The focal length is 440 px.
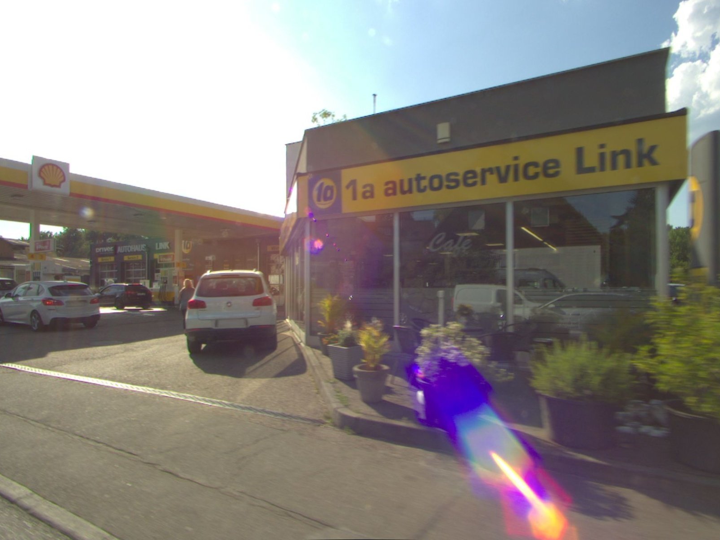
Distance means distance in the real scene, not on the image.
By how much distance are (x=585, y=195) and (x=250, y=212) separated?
21107 mm

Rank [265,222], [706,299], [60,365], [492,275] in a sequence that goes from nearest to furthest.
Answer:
[706,299] → [60,365] → [492,275] → [265,222]

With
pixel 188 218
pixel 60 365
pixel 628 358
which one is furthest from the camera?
pixel 188 218

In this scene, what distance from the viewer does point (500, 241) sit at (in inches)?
594

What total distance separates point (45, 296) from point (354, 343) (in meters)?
12.7

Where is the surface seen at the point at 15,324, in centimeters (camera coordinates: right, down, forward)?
(-1202, 183, 1540)

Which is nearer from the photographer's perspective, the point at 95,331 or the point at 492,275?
the point at 95,331

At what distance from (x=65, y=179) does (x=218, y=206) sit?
24.8 ft

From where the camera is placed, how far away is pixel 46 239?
62.8 feet

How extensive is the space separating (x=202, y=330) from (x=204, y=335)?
0.14 meters

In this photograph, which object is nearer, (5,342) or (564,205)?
(564,205)

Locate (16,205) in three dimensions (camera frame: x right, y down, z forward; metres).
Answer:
(-14.79, -2.66, 19.08)

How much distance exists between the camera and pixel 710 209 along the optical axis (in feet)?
12.7

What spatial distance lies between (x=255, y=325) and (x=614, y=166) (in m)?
6.53

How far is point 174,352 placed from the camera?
9.24 metres

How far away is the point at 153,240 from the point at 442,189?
111 ft

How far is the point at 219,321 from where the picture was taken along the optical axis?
27.7 ft

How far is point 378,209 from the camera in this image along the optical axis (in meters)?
7.81

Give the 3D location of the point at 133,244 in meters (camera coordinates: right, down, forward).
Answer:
(-18.83, -2.01, 36.82)

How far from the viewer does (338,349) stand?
5.82 m

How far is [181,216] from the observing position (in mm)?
22827

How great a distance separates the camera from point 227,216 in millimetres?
23611
